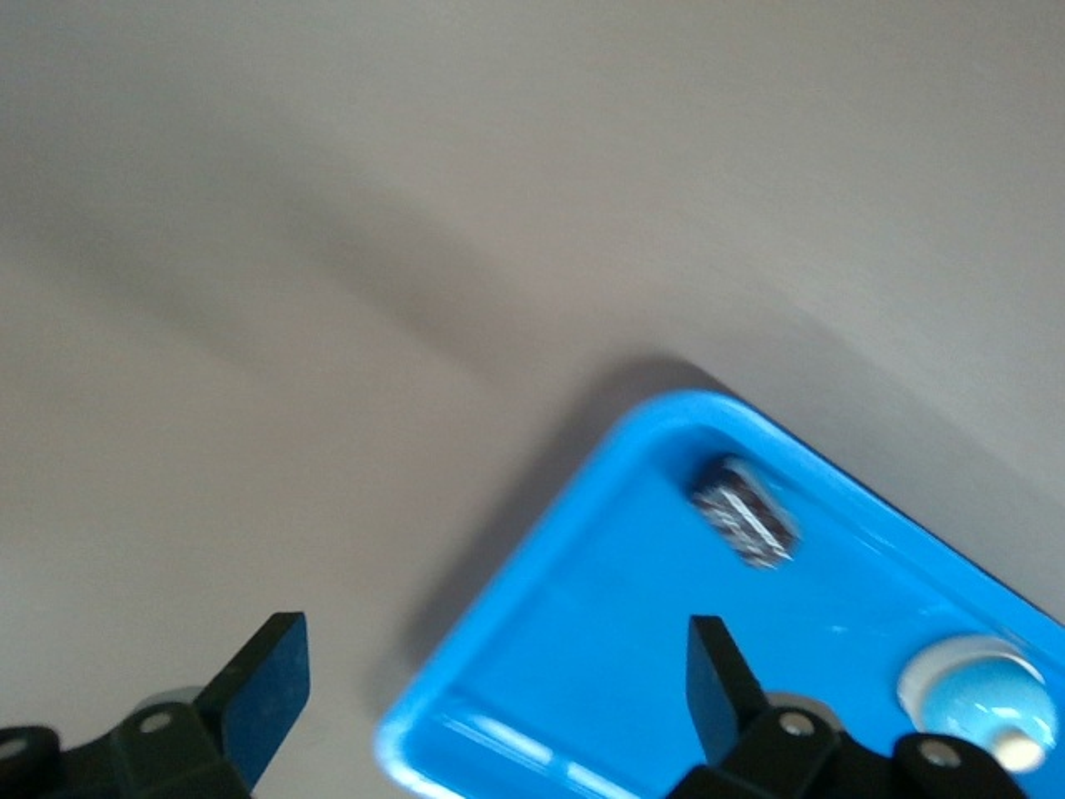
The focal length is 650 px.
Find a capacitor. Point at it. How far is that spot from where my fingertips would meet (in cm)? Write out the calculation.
Where the fingertips would meet: at (497, 650), depth: about 16.4 cm
Capacitor: at (746, 511), depth: about 27.0 cm
Forward = object depth - fingertip depth = 27.0 - 16.4 = 10.6 cm
Right of the fingertips: about 9.8 cm
Down from the fingertips: about -1.8 cm
Straight-line distance = sqrt(forward^2 + right^2 + down^2) = sqrt(10.6^2 + 9.8^2 + (-1.8)^2) = 14.5 cm
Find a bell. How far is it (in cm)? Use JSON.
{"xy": [980, 701], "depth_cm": 29.7}
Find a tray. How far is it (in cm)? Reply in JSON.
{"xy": [500, 665], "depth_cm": 33.4}
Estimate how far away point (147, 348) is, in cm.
28.0
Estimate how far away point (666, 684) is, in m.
0.336
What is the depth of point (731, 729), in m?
0.116
